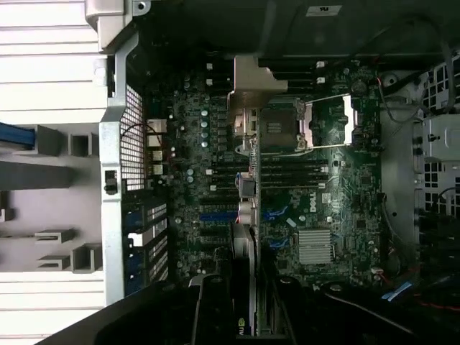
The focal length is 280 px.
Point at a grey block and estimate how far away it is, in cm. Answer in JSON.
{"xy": [85, 256], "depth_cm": 37.4}
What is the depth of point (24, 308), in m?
0.399
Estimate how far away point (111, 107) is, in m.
0.244
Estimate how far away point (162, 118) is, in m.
0.377
